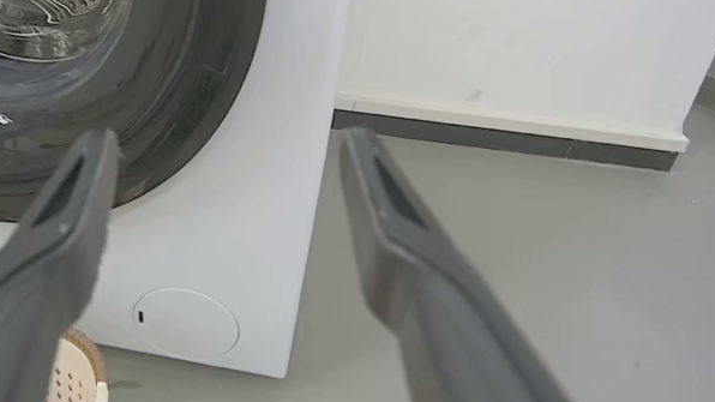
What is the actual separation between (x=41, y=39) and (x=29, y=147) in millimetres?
104

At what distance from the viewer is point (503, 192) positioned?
109.2 centimetres

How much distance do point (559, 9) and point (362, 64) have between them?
327 mm

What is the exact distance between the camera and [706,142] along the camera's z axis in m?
1.35

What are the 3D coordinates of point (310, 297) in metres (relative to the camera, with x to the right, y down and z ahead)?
(-0.066, 0.126, 0.814)

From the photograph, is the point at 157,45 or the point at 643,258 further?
the point at 643,258

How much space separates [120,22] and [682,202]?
3.412 ft

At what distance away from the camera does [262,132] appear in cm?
48.0

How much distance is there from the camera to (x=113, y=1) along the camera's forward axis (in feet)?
1.48

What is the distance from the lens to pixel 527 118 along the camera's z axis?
1152mm

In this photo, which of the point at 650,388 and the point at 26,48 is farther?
the point at 650,388

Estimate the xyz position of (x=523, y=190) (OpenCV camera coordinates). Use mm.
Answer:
(273, -23, 1108)

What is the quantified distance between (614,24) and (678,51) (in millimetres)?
121

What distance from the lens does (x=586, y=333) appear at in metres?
0.88

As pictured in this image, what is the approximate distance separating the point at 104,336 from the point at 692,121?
4.217 feet

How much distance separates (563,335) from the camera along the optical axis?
86.4 centimetres

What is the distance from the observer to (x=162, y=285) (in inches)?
23.14

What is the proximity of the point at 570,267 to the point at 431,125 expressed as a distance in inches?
13.33

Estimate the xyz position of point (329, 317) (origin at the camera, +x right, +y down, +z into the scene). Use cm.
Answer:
(-4.0, 14.7, 79.8)

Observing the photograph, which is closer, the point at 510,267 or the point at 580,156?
the point at 510,267

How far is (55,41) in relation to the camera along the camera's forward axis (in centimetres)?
47.7

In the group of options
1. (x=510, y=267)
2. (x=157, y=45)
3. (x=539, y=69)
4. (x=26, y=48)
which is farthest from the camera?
(x=539, y=69)

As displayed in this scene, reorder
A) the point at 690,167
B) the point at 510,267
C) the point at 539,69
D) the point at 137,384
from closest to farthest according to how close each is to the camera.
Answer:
the point at 137,384 < the point at 510,267 < the point at 539,69 < the point at 690,167
